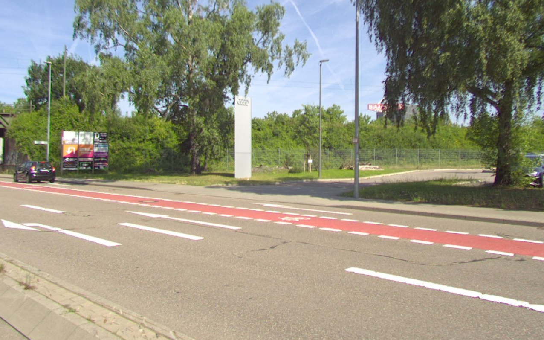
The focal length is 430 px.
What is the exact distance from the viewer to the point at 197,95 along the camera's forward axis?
33.1m

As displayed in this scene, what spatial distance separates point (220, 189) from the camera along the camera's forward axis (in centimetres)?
2296

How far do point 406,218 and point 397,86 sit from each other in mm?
8765

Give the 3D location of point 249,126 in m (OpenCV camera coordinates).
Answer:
(-1.63, -3.06, 30.60)

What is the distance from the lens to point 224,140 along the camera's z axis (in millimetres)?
31334

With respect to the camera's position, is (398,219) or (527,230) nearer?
(527,230)

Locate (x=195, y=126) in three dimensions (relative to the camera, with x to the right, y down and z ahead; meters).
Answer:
(-5.41, -2.99, 29.86)

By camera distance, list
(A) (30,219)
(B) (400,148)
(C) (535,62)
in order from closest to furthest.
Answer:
(A) (30,219) < (C) (535,62) < (B) (400,148)

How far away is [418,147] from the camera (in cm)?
5297

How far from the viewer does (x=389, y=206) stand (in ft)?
48.8

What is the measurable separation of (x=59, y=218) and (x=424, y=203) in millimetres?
11940

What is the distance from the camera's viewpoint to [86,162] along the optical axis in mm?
38760

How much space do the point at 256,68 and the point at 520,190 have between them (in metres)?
22.5

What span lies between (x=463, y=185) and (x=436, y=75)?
7.42m

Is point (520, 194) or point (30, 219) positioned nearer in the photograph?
point (30, 219)

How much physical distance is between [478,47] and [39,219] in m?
13.9

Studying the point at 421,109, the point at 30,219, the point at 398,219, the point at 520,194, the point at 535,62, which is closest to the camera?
the point at 30,219

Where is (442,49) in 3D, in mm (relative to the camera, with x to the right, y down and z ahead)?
(5874, -4031, 14489)

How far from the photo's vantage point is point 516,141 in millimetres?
17325

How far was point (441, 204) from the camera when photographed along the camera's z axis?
1528 centimetres

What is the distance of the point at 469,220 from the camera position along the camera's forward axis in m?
12.5

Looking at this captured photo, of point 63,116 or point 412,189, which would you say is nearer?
point 412,189

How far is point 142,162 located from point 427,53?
34.5 metres
